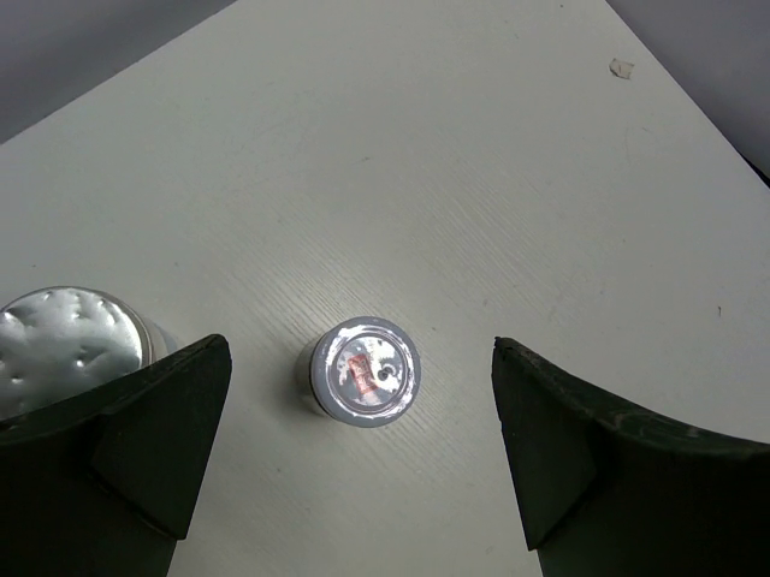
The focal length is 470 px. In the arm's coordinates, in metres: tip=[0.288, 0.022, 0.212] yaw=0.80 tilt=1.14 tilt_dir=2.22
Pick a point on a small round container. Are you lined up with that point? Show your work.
Small round container: at (359, 372)
Going straight down, the gripper lands at: (279, 378)
Gap right in the image ≈ 0.031 m
Gap up in the image ≈ 0.000 m
Image right, in the arm's axes = (cos(yaw), sin(yaw)) = (cos(0.80), sin(0.80)) = (0.697, 0.717)
Image up, in the arm's axes = (-sin(yaw), cos(yaw)) = (-0.717, 0.697)
Move = gap right × image right + gap up × image up = 0.031 × (0.697, 0.717) + 0.000 × (-0.717, 0.697) = (0.022, 0.022) m
New position = tip + move = (0.288, 0.022) + (0.022, 0.022) = (0.310, 0.044) m
Length of the move = √(0.022² + 0.022²) = 0.031 m
Lined up (within 0.02 m)? 0.031 ≥ 0.02, so no
